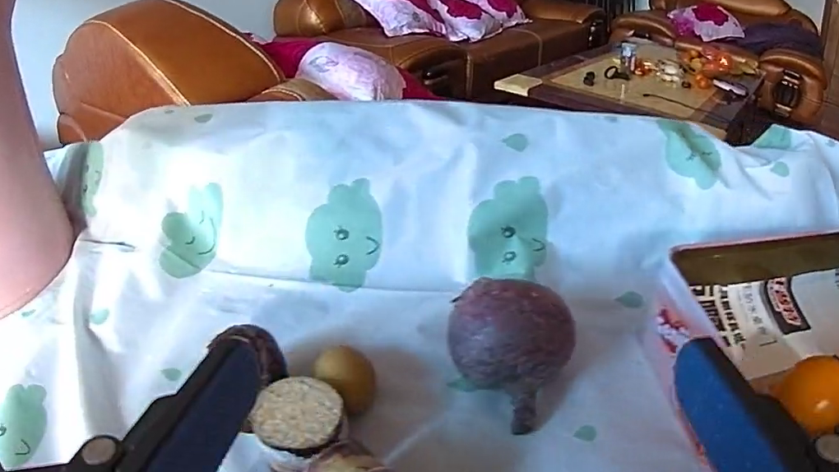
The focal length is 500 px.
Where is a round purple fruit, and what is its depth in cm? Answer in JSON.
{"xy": [510, 349], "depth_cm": 17.6}
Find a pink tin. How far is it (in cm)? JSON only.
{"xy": [808, 250], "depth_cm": 23.1}
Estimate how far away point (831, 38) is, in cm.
315.5
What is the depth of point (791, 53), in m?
2.69
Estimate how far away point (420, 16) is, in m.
2.26
